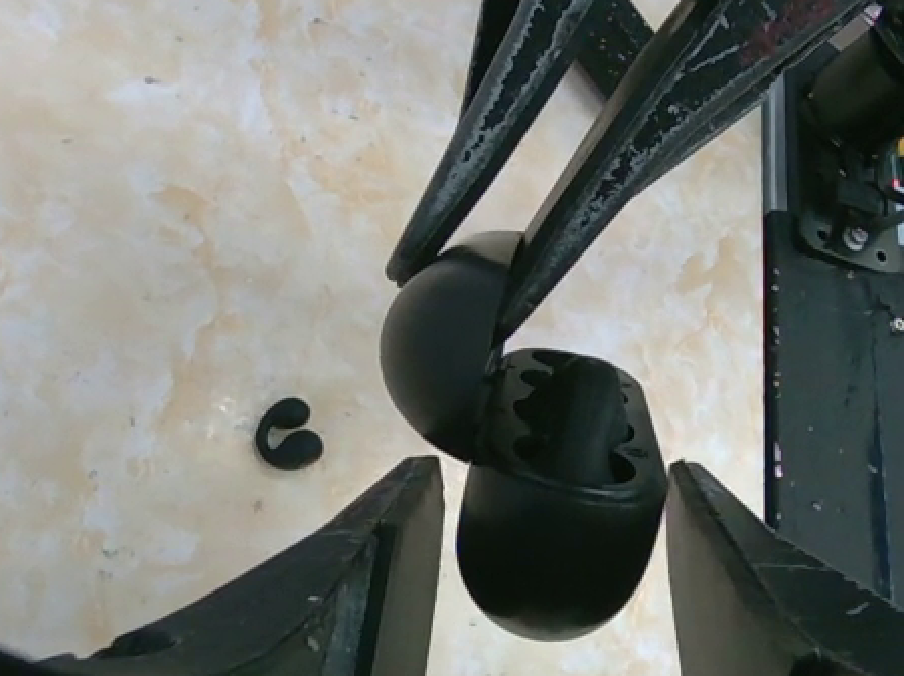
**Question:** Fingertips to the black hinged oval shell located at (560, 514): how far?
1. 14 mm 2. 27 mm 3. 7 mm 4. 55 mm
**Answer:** 4

